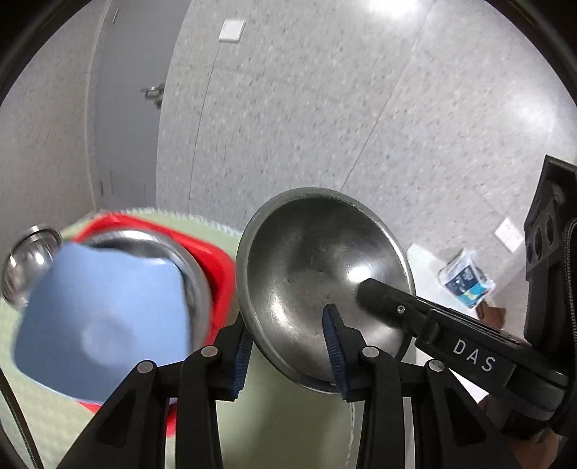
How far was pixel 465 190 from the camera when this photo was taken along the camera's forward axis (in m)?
0.615

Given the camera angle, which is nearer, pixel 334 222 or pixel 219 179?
pixel 334 222

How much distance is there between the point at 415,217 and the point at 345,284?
75.2 cm

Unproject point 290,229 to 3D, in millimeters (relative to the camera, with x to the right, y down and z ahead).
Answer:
(1, -11, 143)

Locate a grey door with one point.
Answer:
(126, 108)

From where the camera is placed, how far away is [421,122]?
54.1cm

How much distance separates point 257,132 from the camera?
2.372 ft

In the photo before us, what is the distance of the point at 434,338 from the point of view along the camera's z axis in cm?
11.0

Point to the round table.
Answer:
(289,433)

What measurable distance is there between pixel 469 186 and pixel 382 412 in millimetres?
877

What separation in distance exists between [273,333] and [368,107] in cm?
70.9

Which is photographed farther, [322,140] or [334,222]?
[322,140]

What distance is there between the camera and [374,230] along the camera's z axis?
0.162 metres

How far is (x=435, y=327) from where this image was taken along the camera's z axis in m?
0.109

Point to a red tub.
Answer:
(213, 267)

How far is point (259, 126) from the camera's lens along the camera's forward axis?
70.7 centimetres

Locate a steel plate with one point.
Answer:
(188,263)

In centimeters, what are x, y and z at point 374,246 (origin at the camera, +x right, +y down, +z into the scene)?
(6.6, 0.0, 16.5)

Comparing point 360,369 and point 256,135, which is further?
point 256,135

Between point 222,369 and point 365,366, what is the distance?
0.172 ft

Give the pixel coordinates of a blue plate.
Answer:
[97,318]

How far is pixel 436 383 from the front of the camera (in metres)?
0.055
